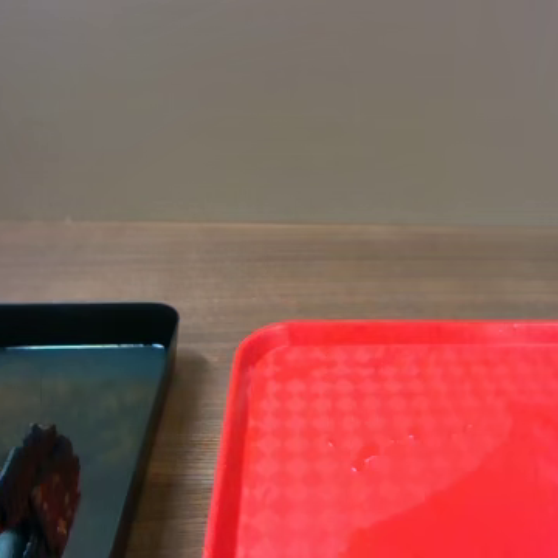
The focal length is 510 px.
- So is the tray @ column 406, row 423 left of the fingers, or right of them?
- Right
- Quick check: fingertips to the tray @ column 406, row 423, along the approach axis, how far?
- 7.3 inches
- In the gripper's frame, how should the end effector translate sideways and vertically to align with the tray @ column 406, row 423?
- Right 2.1 inches, then down 6.3 inches
